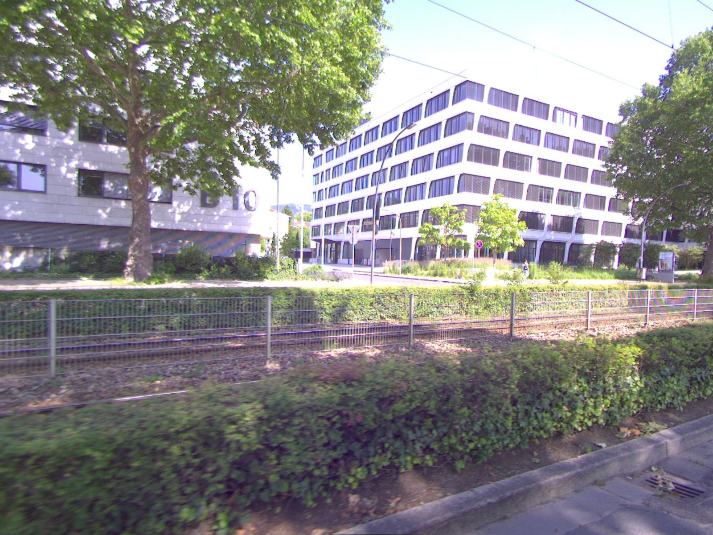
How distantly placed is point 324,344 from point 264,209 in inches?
1074

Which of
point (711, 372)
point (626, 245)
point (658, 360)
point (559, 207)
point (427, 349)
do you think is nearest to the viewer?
point (658, 360)

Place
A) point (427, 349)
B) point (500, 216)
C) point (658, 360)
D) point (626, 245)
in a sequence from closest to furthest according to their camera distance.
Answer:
1. point (658, 360)
2. point (427, 349)
3. point (500, 216)
4. point (626, 245)

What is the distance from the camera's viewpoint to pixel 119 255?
884 inches

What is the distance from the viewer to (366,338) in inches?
308

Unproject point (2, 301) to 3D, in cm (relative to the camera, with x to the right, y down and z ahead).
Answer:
(-587, 54, 755)

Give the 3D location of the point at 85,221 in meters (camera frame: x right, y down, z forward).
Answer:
(-17.09, -2.76, 28.53)

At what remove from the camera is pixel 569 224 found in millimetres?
60847

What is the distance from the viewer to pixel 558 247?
60.0 m

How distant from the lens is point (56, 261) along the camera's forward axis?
72.7ft

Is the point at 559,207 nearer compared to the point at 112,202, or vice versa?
the point at 112,202

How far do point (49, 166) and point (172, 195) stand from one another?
6.77 meters

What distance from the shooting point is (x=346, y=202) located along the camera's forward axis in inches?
3086

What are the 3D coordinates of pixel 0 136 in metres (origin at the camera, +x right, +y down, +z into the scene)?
(-20.29, -7.19, 26.03)

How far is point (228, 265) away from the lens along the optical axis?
2608cm

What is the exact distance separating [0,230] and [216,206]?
12225 mm

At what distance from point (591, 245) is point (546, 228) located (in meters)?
10.8

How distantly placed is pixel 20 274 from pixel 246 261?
10.0 metres

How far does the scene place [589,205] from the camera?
62635mm

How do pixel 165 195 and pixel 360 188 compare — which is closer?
pixel 165 195

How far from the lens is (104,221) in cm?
2852

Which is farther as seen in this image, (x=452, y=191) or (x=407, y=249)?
(x=407, y=249)

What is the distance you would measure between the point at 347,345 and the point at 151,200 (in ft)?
87.6
